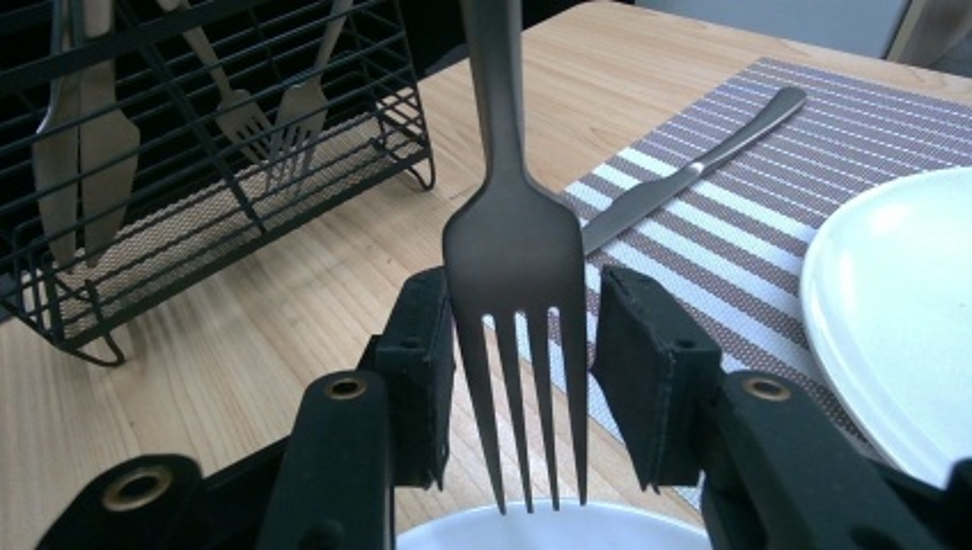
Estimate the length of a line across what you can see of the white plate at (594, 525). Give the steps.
Real size ≈ 7.3 cm
Opposite edges: (427, 524), (682, 524)
Size in the image = 682 - 427 = 255 px
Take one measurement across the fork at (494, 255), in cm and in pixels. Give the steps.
Real size ≈ 2.2 cm
Opposite edges: (446, 262), (580, 245)
Size in the image = sqrt((580 - 446)^2 + (262 - 245)^2) = 135 px
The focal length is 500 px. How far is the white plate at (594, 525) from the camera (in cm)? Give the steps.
Depth = focal length * real size / size in the image = 500 * 7.3 / 255 = 14.3 cm
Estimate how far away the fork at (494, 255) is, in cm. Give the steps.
Depth = focal length * real size / size in the image = 500 * 2.2 / 135 = 8.1 cm
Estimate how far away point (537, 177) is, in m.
0.30
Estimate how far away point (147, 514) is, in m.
0.05
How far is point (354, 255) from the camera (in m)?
0.27
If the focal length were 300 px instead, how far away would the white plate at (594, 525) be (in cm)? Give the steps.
Depth = focal length * real size / size in the image = 300 * 7.3 / 255 = 8.6 cm
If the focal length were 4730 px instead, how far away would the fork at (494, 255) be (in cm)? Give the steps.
Depth = focal length * real size / size in the image = 4730 * 2.2 / 135 = 77.1 cm
